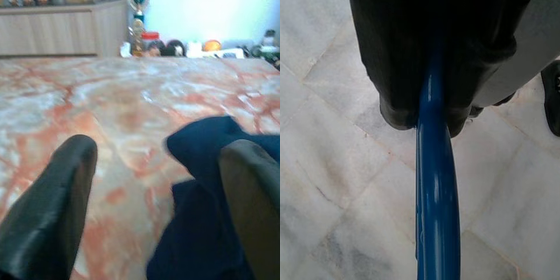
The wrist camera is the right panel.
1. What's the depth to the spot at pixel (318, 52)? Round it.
55 centimetres.
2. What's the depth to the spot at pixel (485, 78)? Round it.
7 centimetres.
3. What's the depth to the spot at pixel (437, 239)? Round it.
6 centimetres.
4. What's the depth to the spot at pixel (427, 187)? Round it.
7 centimetres.
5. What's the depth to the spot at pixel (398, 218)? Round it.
54 centimetres.
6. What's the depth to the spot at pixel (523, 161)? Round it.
53 centimetres.
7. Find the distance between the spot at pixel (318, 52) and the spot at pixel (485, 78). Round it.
58 centimetres.
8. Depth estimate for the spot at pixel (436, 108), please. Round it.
7 centimetres.
